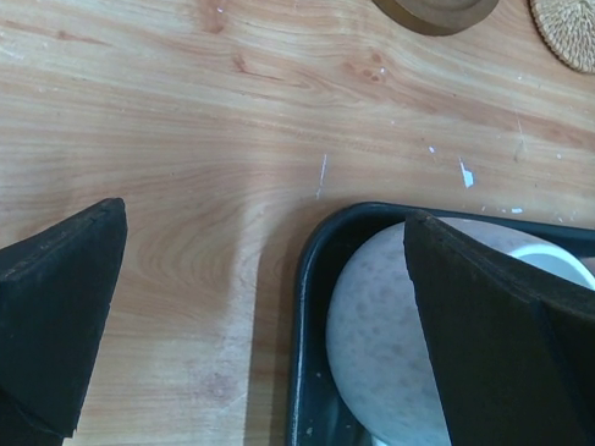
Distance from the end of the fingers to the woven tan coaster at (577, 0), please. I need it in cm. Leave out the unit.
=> 29.8
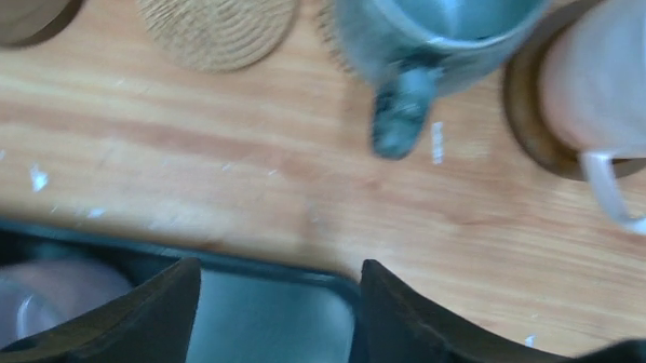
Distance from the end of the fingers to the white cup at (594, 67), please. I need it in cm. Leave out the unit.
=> 17.5
